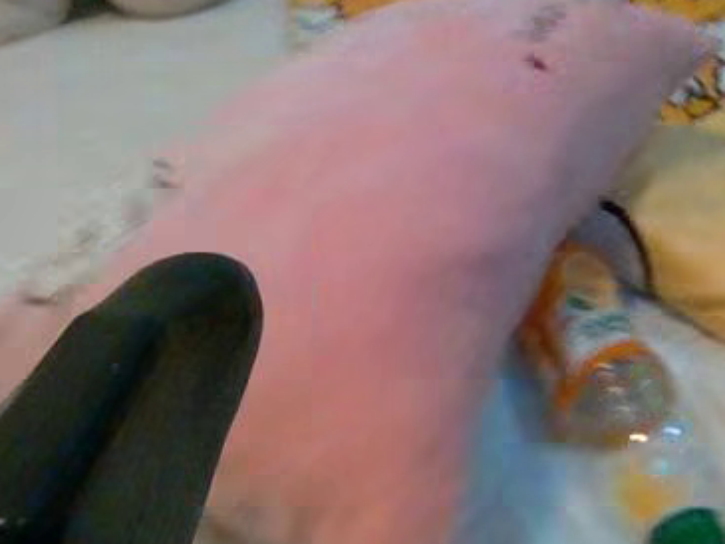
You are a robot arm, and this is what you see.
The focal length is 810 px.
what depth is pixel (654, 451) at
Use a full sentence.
Measured from the camera, pixel (654, 451) is 34.2 centimetres away.
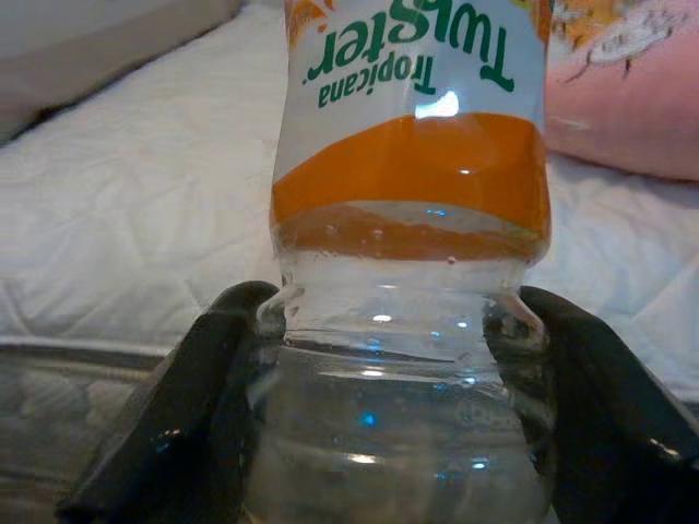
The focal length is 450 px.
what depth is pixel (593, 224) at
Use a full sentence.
Measured from the camera, pixel (593, 224) is 34.6 centimetres away.
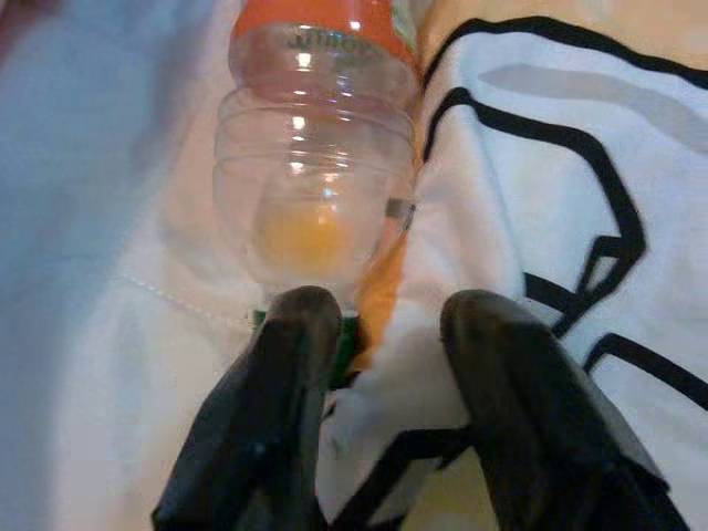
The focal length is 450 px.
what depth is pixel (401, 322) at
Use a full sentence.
Measured from the camera, pixel (401, 322) is 11.2 centimetres away.
